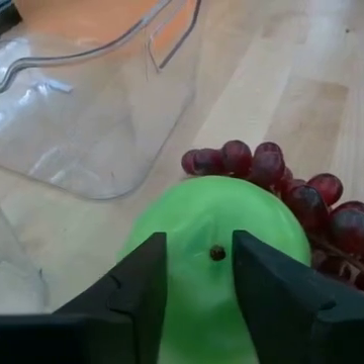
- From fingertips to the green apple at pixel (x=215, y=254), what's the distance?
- 0.007m
